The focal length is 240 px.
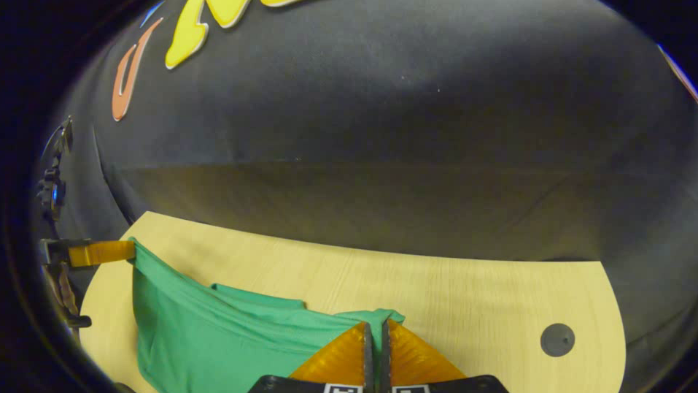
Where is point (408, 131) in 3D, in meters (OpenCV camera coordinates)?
(0.044, -0.057, 0.169)

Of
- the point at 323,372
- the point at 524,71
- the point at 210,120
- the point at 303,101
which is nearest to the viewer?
the point at 323,372

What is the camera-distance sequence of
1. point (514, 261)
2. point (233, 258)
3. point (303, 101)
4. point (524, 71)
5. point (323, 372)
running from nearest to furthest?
point (323, 372)
point (524, 71)
point (303, 101)
point (514, 261)
point (233, 258)

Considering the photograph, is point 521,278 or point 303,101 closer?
point 303,101

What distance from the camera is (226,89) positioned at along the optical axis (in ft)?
0.623

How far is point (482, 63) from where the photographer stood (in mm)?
112

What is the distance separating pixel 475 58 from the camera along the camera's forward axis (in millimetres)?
112

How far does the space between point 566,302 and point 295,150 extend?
0.389 metres

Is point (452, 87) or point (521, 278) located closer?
point (452, 87)

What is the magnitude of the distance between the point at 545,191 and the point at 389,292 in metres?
0.218

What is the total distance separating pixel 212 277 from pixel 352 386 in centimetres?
33.8

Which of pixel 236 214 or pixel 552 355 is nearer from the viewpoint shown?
pixel 552 355

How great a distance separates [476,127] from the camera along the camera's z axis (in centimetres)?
14.8

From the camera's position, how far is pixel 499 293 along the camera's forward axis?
0.722ft

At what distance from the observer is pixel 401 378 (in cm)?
6.5

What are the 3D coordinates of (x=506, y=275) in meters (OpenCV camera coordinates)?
(0.206, 0.115, 0.239)

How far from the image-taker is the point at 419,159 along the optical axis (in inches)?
7.28

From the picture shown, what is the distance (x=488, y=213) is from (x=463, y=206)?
1.17 inches

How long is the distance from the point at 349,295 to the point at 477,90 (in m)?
0.272

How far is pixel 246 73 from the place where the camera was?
0.174 metres

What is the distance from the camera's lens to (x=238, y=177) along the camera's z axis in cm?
27.0

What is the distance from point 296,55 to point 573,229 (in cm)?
35.1

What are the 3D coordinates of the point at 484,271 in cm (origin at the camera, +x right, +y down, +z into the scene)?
(17.8, 10.9, 25.5)
